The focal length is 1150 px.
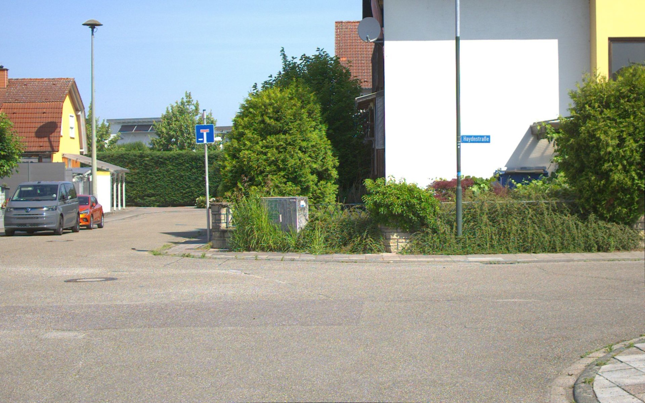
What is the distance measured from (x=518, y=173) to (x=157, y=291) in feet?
48.3

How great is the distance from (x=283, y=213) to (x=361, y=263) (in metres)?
3.53

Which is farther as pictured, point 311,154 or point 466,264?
point 311,154

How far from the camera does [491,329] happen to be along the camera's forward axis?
11.2m

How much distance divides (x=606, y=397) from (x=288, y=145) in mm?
21515

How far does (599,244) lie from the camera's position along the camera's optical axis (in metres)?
21.6

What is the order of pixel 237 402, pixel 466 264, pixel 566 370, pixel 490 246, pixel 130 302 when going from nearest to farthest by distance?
1. pixel 237 402
2. pixel 566 370
3. pixel 130 302
4. pixel 466 264
5. pixel 490 246

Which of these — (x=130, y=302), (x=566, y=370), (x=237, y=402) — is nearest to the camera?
(x=237, y=402)

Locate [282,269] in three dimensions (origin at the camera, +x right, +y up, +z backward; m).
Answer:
(-0.63, -1.19, -19.16)

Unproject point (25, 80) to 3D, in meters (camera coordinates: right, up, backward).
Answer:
(-18.65, 7.34, -72.84)

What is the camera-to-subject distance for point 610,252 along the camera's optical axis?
2160 cm

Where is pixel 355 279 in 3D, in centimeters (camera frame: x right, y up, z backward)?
(52, -122, -1723)

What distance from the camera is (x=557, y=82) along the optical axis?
28.8m

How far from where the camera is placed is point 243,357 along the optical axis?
9782 millimetres

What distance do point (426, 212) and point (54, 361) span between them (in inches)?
506

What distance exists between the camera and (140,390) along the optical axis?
825cm

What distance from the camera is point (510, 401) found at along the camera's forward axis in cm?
796

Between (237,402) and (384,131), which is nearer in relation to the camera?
(237,402)

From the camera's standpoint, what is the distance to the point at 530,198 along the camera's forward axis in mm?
23255

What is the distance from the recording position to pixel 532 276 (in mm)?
17096

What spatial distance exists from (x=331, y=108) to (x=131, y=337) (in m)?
24.4

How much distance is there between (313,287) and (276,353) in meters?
5.58

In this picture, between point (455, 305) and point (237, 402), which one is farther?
point (455, 305)
